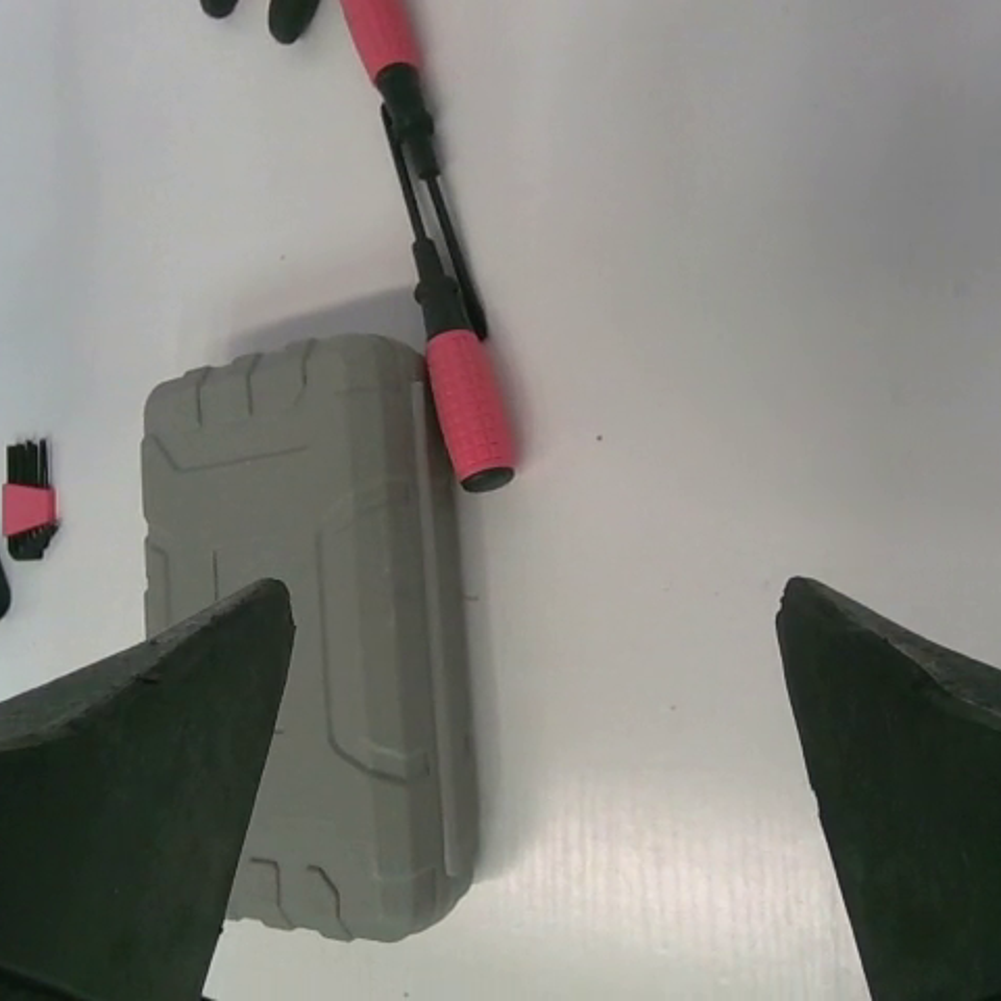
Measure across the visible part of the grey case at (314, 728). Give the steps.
Physical size ≈ 19.4 cm
Opposite edges: (283, 351), (331, 935)
Size in pixels = √((331 − 283)² + (935 − 351)²) = 586 px
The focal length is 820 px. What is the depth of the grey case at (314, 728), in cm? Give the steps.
Depth = focal length × physical size ÷ size in pixels = 820 × 19.4 ÷ 586 = 27.1 cm
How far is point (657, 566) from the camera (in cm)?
26.2
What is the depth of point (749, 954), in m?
0.245
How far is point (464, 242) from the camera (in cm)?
30.1
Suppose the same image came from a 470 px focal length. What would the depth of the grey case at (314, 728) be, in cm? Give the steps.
Depth = focal length × physical size ÷ size in pixels = 470 × 19.4 ÷ 586 = 15.6 cm
